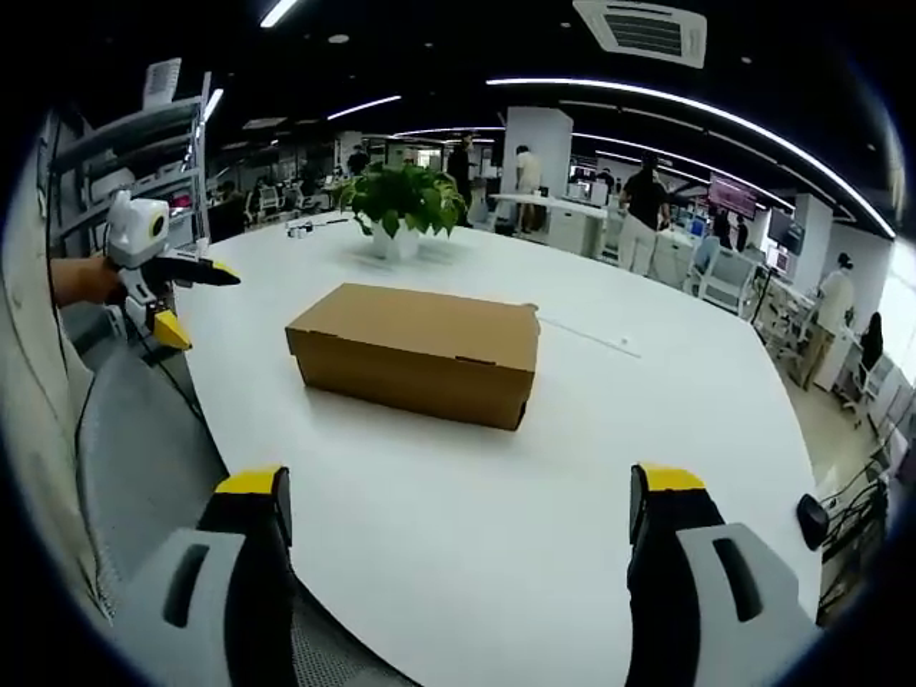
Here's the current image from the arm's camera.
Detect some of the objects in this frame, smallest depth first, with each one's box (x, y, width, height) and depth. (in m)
brown cardboard box: [286, 283, 254, 146]; 0.301 m
green potted plant: [341, 163, 124, 96]; 0.733 m
white office chair: [650, 232, 43, 57]; 2.311 m
white office chair: [603, 205, 21, 60]; 2.618 m
white cabinet: [547, 209, 54, 49]; 2.908 m
white office chair: [259, 186, 22, 33]; 4.302 m

